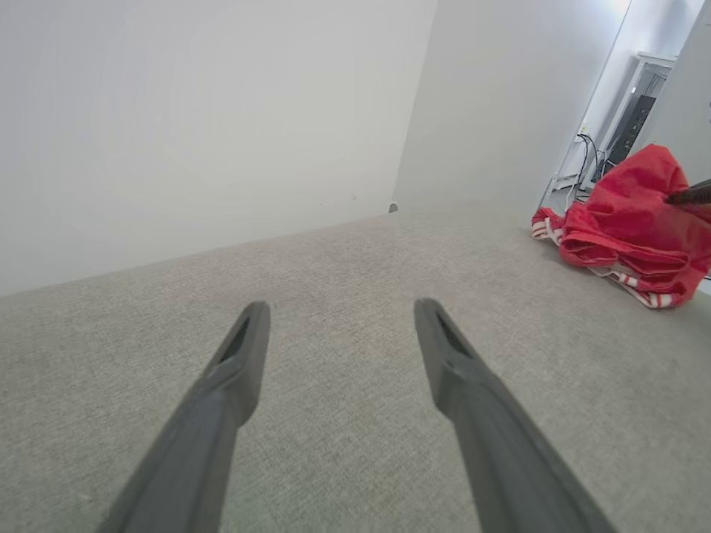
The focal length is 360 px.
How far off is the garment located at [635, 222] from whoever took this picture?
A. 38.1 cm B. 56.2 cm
A
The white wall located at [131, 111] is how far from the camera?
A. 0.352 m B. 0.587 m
A
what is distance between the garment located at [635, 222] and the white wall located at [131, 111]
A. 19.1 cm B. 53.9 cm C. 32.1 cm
B
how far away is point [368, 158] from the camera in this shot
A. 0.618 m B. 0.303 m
A
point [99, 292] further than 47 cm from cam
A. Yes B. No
B
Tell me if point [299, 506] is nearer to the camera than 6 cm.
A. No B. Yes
A
